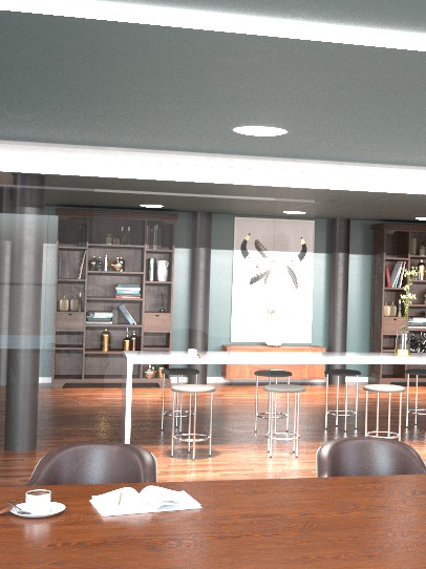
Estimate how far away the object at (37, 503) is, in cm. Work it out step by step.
Endpoints: (9, 510), (64, 505)
True size ~ 15.5 cm
Apparent size = sqrt((64 - 9)**2 + (510 - 505)**2) = 55 px
Focal length ~ 930 px
Depth = focal length * true size / apparent size = 930 * 15.5 / 55 = 262.1 cm
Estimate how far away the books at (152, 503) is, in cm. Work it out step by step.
Endpoints: (90, 503), (190, 496)
True size ~ 28.8 cm
Apparent size = sqrt((190 - 90)**2 + (503 - 496)**2) = 100 px
Depth = focal length * true size / apparent size = 930 * 28.8 / 100 = 267.8 cm
